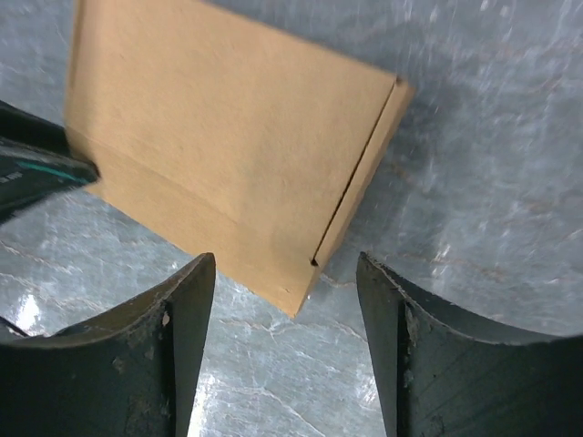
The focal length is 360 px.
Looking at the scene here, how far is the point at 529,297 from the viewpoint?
0.631 ft

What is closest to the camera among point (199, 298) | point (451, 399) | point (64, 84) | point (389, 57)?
point (451, 399)

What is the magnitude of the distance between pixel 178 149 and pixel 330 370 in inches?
6.45

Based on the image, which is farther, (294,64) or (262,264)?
(262,264)

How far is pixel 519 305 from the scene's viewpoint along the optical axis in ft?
0.64

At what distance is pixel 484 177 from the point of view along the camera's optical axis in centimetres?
19.5

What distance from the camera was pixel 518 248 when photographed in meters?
0.19

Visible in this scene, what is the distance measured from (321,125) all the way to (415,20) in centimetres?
10.0

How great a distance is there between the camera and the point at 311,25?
21.7 cm

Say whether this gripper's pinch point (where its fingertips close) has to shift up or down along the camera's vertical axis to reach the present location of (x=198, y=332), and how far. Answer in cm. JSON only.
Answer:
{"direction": "down", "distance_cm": 2.1}

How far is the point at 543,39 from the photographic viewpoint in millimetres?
182

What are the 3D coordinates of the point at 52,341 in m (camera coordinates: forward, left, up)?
(0.064, 0.043, -0.022)

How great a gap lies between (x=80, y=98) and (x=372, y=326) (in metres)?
0.20

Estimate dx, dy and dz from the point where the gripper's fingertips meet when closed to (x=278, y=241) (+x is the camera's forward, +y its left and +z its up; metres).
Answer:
(0.031, 0.004, 0.007)

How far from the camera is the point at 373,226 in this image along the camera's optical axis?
21.5cm

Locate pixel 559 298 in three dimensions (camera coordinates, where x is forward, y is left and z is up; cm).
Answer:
(18.8, -14.4, -4.2)

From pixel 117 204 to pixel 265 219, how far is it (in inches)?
4.37

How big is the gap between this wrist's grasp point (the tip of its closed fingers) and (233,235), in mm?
53

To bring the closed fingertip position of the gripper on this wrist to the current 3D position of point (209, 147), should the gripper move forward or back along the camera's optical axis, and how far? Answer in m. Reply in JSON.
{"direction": "forward", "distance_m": 0.033}

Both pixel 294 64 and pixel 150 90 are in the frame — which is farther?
pixel 150 90

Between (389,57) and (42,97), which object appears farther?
(42,97)

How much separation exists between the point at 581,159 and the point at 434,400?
0.17 metres

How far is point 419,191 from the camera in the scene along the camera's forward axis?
20.6 centimetres

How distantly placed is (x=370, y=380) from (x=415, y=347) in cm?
15.6

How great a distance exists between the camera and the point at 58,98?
11.03 inches

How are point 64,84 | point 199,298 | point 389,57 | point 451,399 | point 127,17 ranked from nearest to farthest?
point 451,399, point 199,298, point 127,17, point 389,57, point 64,84

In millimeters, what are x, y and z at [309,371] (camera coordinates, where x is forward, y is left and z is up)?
(233, -13, -100)
